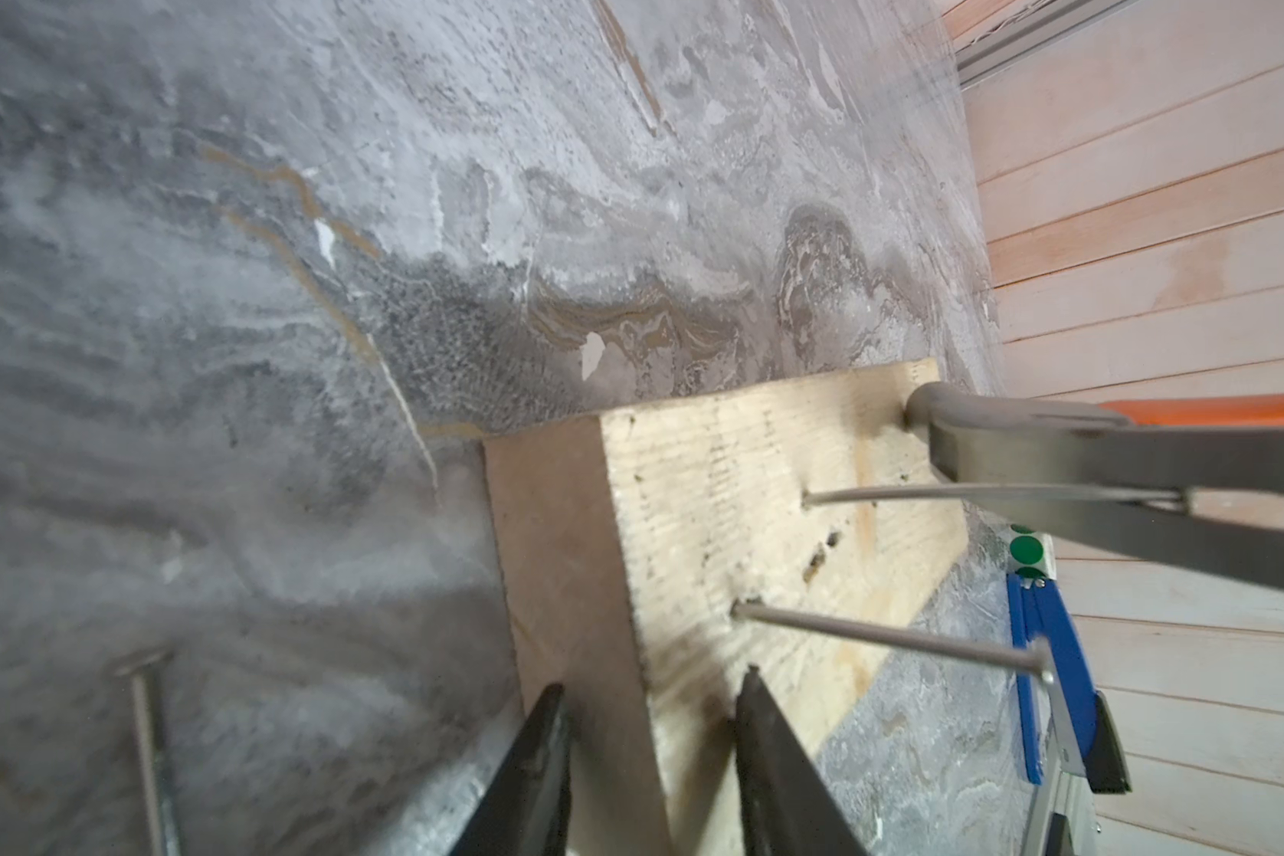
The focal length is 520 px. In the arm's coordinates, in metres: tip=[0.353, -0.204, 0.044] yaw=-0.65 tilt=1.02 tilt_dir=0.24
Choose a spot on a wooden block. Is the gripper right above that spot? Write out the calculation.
Wooden block: pixel (653, 519)
Going straight down, the gripper lands at: (653, 698)
Gap right in the picture ≈ -0.012 m
Gap up in the picture ≈ 0.030 m
Picture right, in the arm's axes = (cos(yaw), sin(yaw)) = (cos(-0.65), sin(-0.65)) = (0.796, -0.605)
Picture up, in the arm's axes = (-sin(yaw), cos(yaw)) = (0.605, 0.796)
Move = gap right × picture right + gap up × picture up = -0.012 × (0.796, -0.605) + 0.030 × (0.605, 0.796) = (0.009, 0.031) m
Goal = tip + move = (0.353, -0.204) + (0.009, 0.031) = (0.362, -0.173) m
Length of the move = √(0.009² + 0.031²) = 0.032 m
Lined up (within 0.02 m)? 0.032 ≥ 0.02, so no
